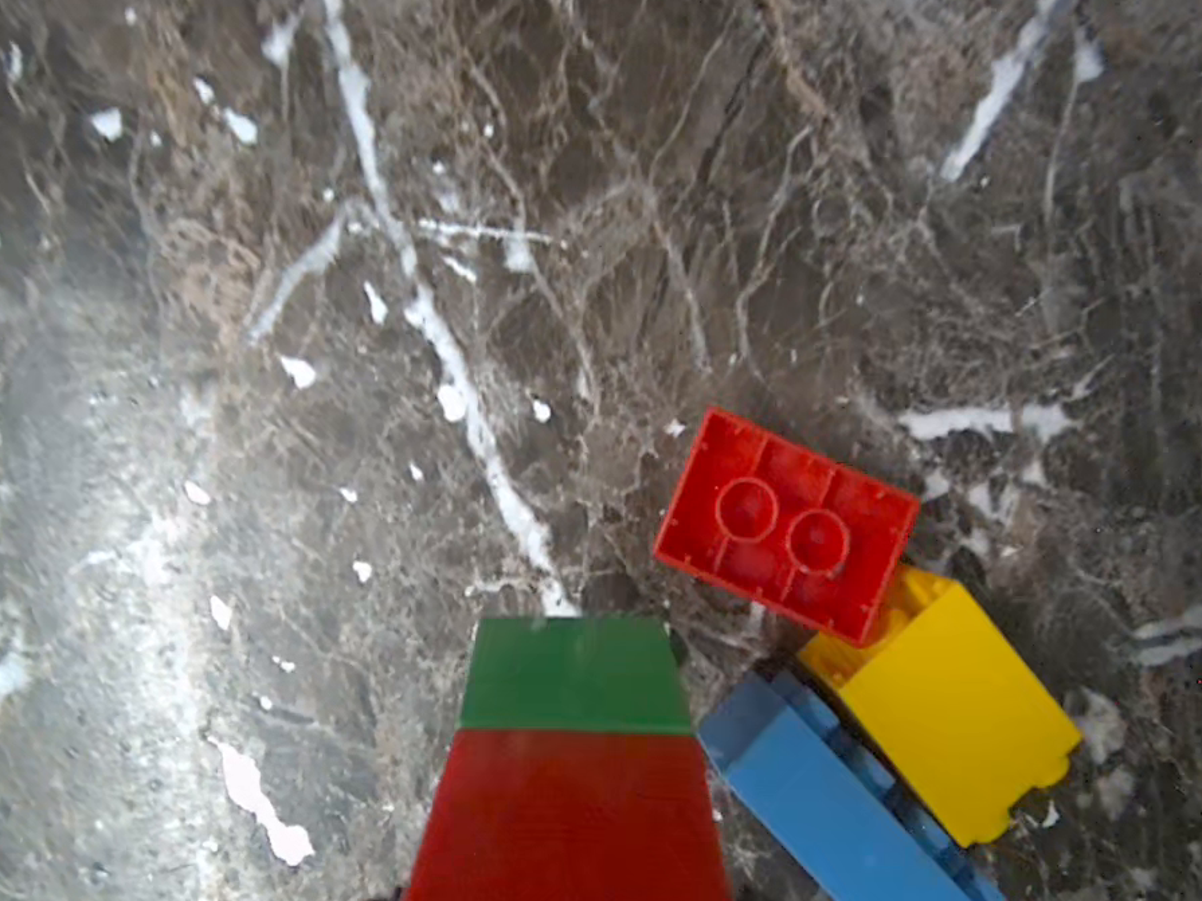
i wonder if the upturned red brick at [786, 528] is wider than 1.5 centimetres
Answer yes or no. yes
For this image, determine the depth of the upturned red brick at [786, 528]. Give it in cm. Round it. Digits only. 19
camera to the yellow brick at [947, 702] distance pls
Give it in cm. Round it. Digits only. 18
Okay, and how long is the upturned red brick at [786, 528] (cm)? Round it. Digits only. 5
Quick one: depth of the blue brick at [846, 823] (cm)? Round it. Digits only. 18
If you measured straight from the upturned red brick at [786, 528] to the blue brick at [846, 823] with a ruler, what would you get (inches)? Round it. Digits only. 2
